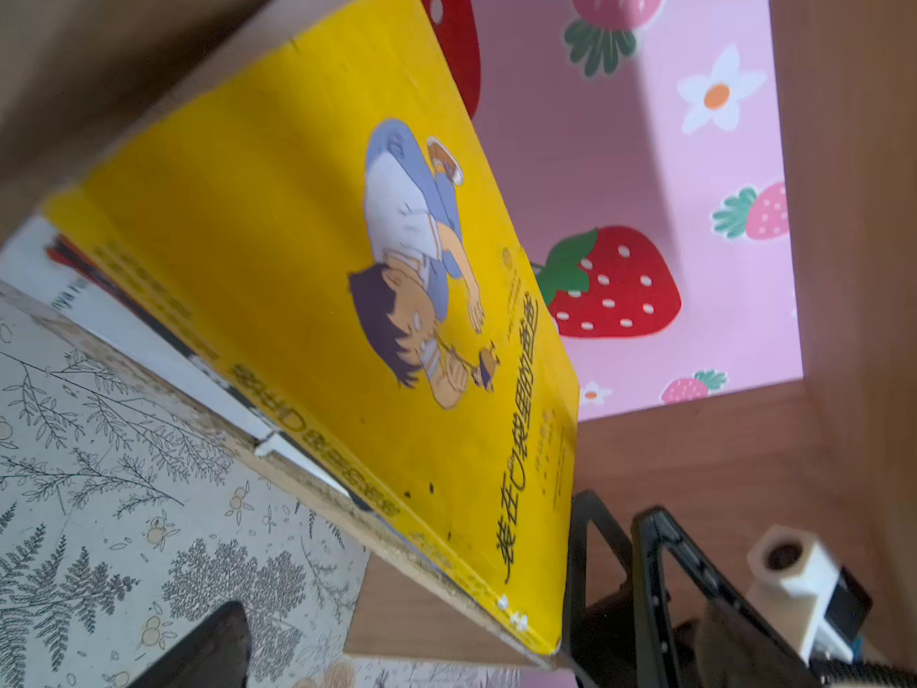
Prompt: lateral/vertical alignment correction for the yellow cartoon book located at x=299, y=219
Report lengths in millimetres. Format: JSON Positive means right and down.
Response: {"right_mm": -41, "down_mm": -68}

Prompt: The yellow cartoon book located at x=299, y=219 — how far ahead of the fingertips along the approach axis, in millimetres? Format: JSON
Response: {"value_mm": 52}

